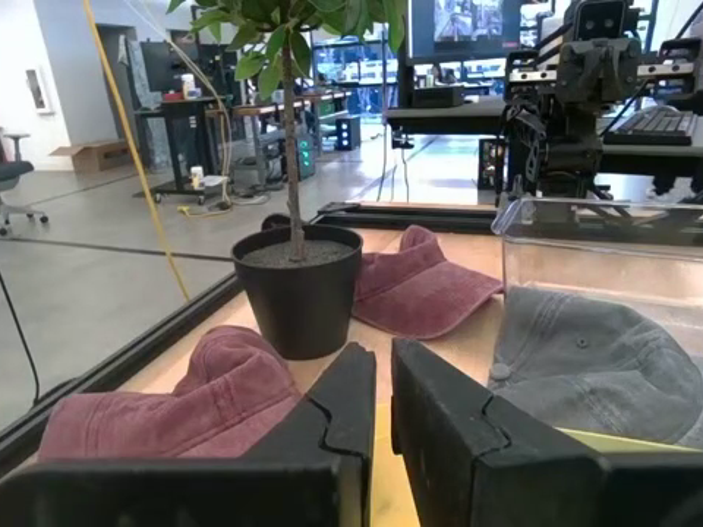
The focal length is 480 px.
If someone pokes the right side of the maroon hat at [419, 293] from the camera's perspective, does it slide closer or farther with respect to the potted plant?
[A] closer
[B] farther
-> A
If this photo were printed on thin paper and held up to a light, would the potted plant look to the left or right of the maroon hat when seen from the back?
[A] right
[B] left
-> A
